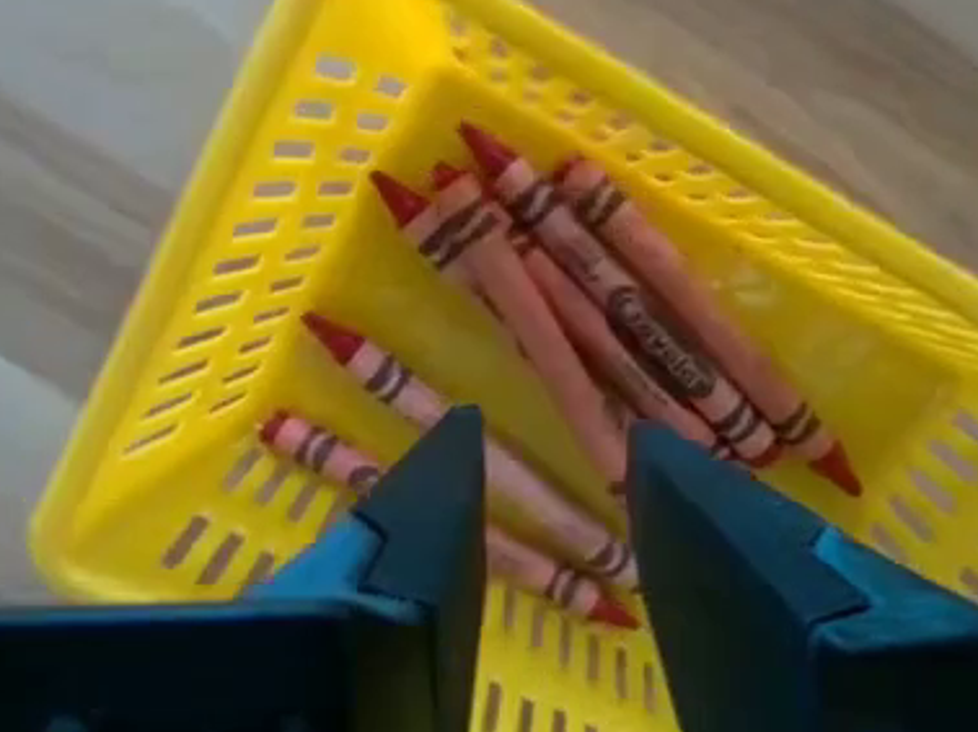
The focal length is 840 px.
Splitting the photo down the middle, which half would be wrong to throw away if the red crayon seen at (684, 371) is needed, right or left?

Right.

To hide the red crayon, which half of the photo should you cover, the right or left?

Right.

